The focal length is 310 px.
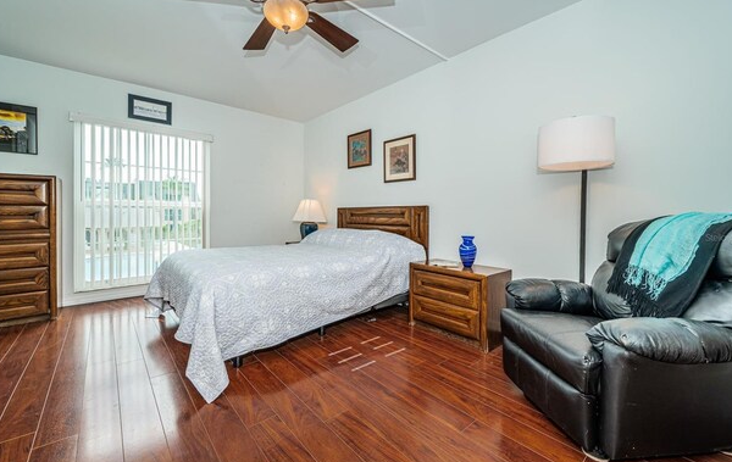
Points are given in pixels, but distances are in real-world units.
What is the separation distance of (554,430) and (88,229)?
4.63 metres

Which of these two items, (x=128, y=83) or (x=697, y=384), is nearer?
(x=697, y=384)

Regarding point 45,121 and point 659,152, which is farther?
point 45,121

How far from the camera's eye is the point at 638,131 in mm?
2171

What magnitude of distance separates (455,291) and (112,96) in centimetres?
434

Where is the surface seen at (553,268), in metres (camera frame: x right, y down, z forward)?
(1.49, 0.30, 2.54)

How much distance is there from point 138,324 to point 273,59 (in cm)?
289

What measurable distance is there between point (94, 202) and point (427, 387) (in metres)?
4.04

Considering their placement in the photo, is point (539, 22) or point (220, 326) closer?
point (220, 326)

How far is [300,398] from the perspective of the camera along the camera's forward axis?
1.77 meters

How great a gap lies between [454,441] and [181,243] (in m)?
4.05

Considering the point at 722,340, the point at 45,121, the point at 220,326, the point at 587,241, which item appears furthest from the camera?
the point at 45,121

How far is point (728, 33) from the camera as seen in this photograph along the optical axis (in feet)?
6.20

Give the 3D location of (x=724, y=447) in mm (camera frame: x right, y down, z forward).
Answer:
(1518, 924, 1361)

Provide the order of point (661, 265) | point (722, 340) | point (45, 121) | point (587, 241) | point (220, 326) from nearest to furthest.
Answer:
point (722, 340), point (661, 265), point (220, 326), point (587, 241), point (45, 121)

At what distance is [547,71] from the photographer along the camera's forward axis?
2583 mm

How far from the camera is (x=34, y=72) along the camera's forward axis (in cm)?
321

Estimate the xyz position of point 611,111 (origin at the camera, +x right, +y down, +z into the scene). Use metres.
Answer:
(1.72, -0.84, 2.27)

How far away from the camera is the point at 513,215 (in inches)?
110

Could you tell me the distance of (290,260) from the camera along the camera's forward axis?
2.55m

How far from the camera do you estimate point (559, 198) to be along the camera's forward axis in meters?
2.51

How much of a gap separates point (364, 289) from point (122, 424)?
5.93ft

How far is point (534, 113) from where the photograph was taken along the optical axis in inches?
104
